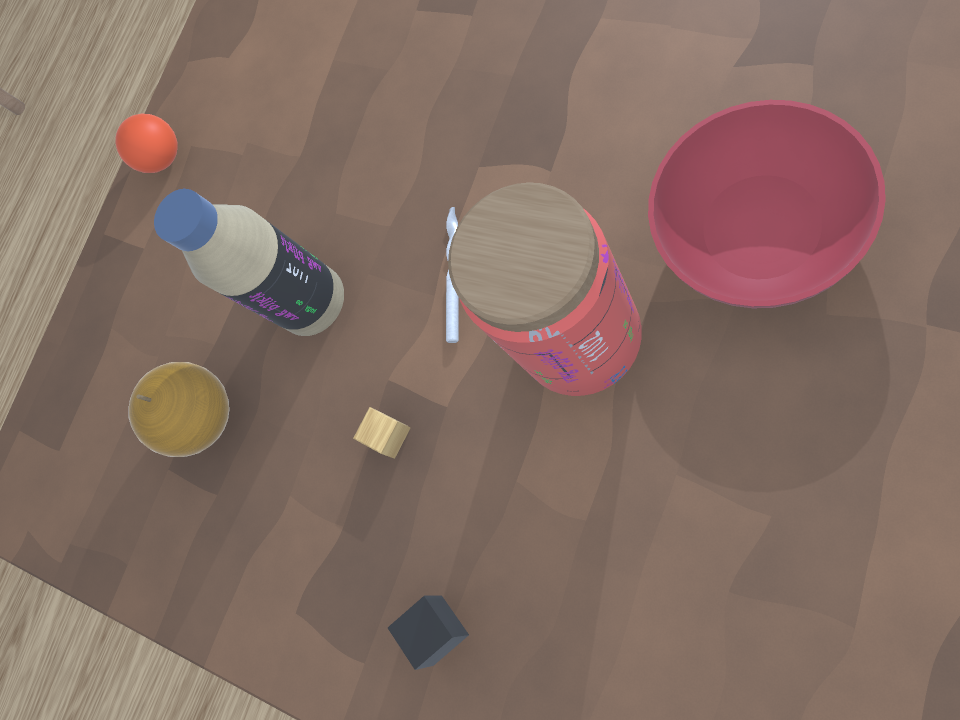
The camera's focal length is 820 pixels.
1. What is the distance between the block at (x=381, y=433) and the jar at (x=546, y=288), measured point to point? Answer in cm. Number only.
17.7
2. How far away from the viewer does the ball at (x=146, y=143) sit? Answer in cm. Number only.
58.8
3. the block at (x=381, y=433) or point (x=515, y=207) nearer to camera
point (x=515, y=207)
